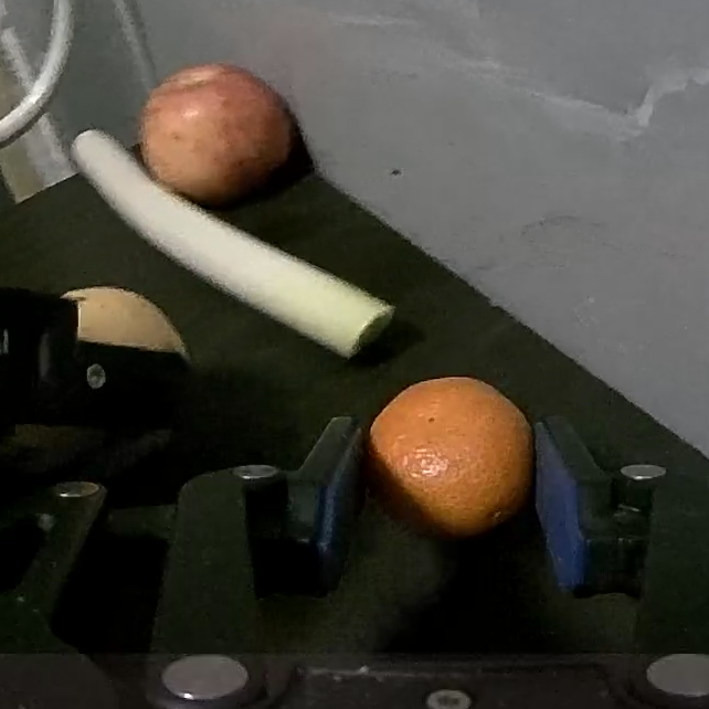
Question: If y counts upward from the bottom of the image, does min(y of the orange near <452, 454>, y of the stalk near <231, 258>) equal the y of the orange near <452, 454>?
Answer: yes

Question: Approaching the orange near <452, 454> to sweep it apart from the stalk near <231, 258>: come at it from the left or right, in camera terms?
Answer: left

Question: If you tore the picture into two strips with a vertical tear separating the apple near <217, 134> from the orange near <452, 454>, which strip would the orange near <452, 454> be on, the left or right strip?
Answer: right

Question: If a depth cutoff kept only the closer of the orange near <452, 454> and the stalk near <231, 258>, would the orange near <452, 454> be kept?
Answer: yes

